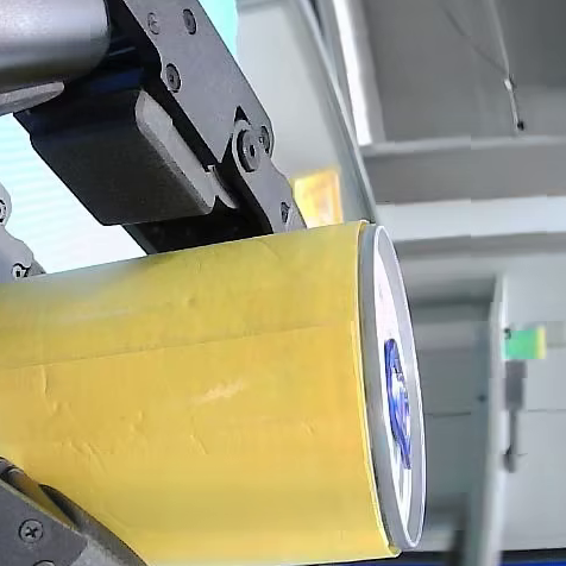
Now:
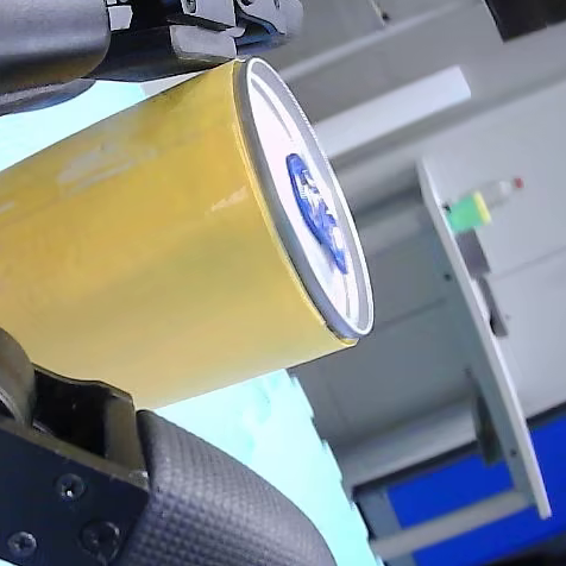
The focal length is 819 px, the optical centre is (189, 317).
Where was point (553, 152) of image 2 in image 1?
out of view
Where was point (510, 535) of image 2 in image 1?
out of view
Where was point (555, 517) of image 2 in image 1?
out of view
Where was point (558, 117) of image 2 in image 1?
out of view
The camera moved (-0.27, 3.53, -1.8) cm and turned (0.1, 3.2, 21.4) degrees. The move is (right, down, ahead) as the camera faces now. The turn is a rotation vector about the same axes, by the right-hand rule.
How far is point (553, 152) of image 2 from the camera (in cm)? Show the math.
Same point in image 1: out of view, so can't triangulate
Depth by eye: about 188.4 cm
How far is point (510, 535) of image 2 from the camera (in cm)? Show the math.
Same point in image 1: out of view, so can't triangulate
Depth by eye: about 201.5 cm
